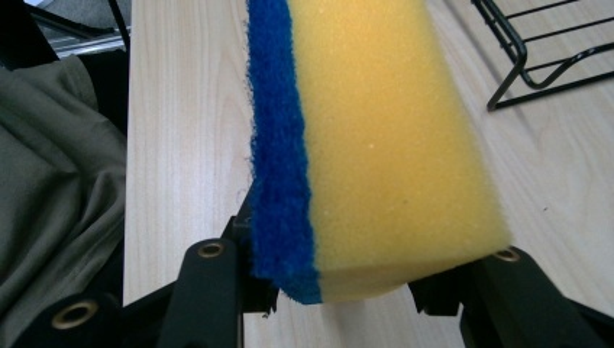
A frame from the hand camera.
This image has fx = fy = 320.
In this photo, of the spot at x=144, y=241 and the spot at x=414, y=328, the one closer to the camera is the spot at x=414, y=328.
Measured from the camera, the spot at x=191, y=258 is 3 inches away.
distance from the spot at x=128, y=171 to the spot at x=191, y=258 is roughly 6 inches
